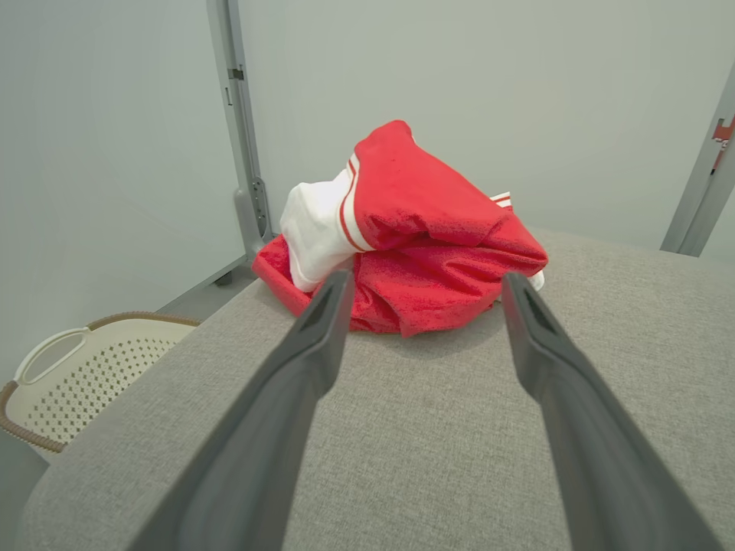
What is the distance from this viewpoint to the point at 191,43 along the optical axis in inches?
27.78

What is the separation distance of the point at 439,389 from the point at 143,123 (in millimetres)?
686

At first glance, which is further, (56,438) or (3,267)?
(56,438)

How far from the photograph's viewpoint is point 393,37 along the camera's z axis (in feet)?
2.322

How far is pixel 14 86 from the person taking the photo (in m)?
0.502

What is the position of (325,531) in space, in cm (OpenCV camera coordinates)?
(-2.1, 13.0, 19.5)

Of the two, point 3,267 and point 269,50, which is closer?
point 3,267

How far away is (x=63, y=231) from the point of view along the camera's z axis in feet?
1.967

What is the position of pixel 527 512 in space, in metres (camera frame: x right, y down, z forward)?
(0.083, 0.125, 0.188)

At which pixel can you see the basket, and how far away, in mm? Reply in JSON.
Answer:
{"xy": [80, 376], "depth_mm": 637}

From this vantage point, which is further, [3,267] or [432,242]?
[3,267]

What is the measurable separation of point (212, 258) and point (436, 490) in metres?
0.793

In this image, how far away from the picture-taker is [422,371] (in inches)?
10.43

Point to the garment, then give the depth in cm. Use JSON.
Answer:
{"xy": [416, 245], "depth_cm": 27.9}

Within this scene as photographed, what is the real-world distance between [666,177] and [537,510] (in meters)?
0.693

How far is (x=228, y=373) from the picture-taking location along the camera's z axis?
28.2 cm

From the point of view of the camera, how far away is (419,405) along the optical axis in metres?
0.243

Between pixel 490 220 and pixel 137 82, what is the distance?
2.170 feet

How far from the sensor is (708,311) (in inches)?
11.80
